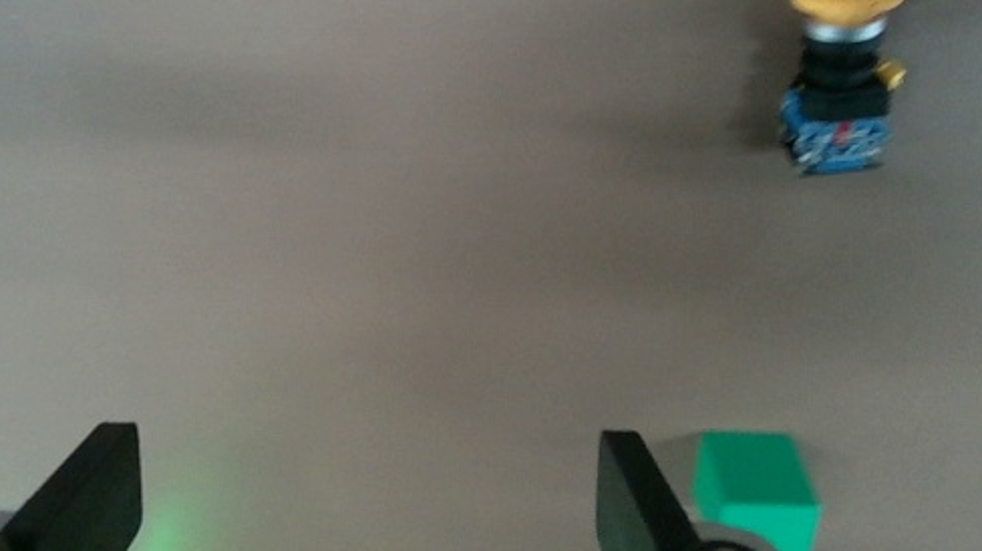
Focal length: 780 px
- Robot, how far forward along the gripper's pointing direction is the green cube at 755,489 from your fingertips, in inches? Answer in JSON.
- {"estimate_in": 9.2}
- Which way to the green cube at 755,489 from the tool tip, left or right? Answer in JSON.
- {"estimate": "right"}
